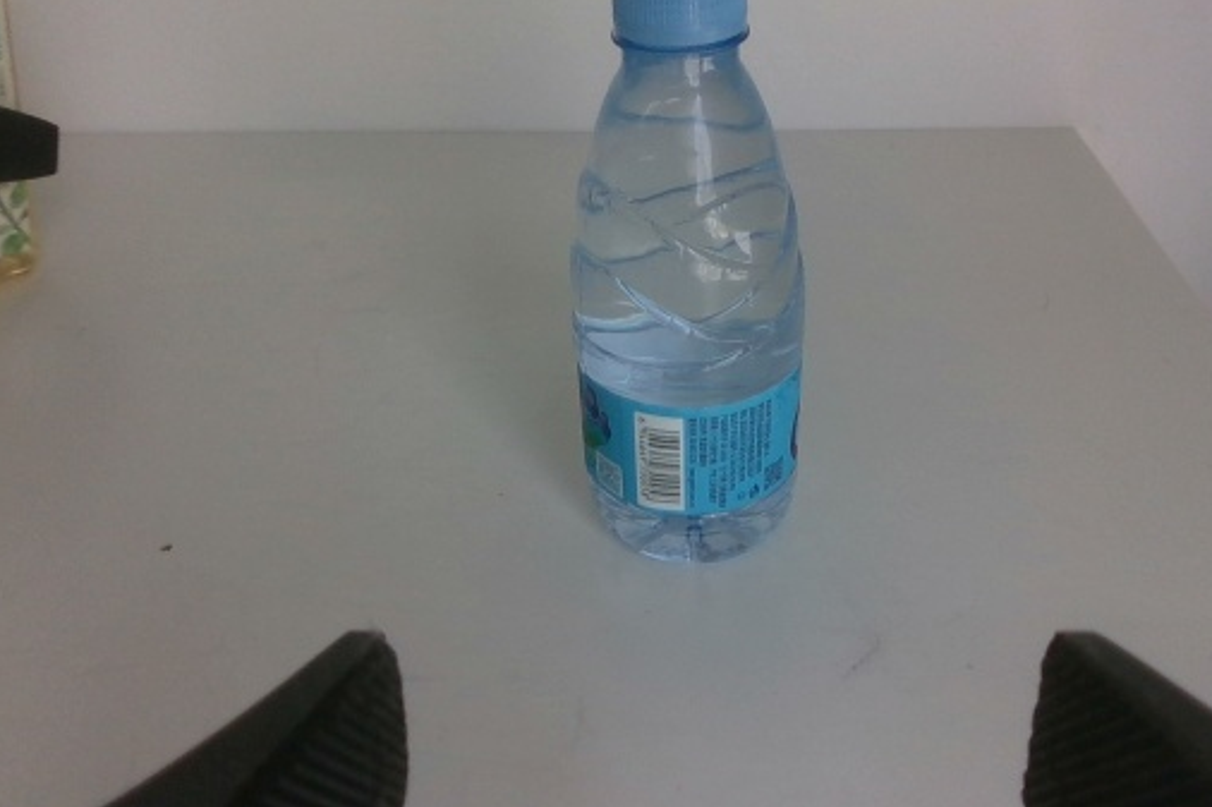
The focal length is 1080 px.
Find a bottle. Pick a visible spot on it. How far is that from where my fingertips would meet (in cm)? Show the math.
Where the fingertips would meet: at (713, 713), depth ≈ 11.9 cm
Bottle: at (688, 257), depth ≈ 26.6 cm
Forward = object depth - fingertip depth = 26.6 - 11.9 = 14.7 cm
Right of the fingertips ≈ 0.3 cm
Down from the fingertips ≈ -7.3 cm
Total distance = √(forward² + right² + down²) = √(14.7² + 0.3² + (-7.3)²) = 16.4 cm
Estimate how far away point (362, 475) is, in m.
0.366
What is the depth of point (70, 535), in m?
0.342
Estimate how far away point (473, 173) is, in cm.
57.9
